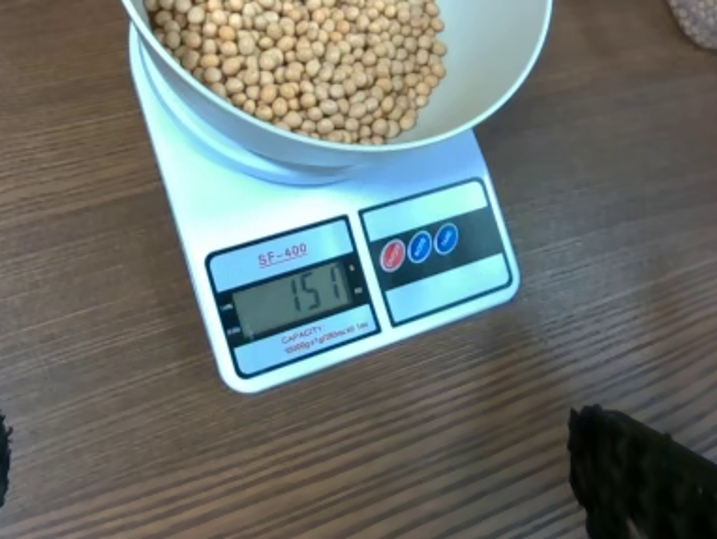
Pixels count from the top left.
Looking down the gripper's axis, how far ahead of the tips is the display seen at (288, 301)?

about 15.3 cm

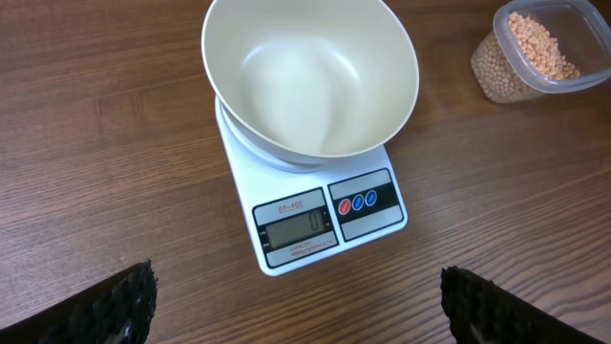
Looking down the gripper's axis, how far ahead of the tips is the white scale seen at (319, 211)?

about 16.7 cm

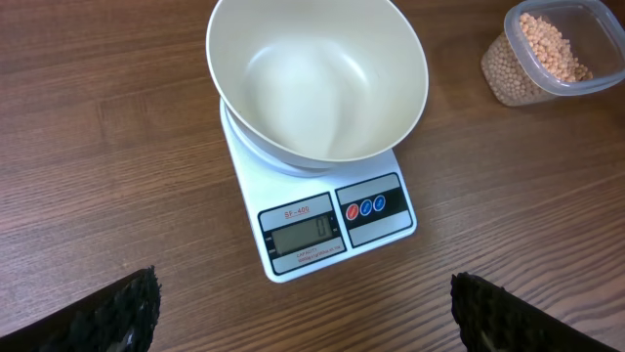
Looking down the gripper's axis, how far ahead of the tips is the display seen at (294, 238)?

about 15.0 cm

